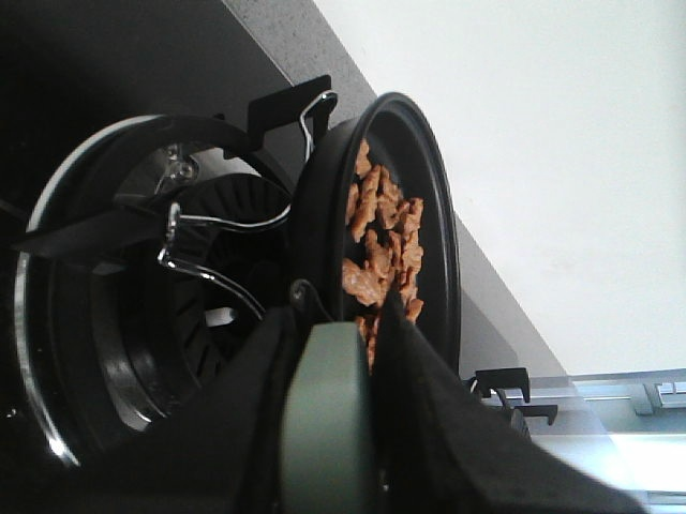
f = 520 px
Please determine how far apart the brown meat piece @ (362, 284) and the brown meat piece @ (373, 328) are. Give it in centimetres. Estimated: 2.0 cm.
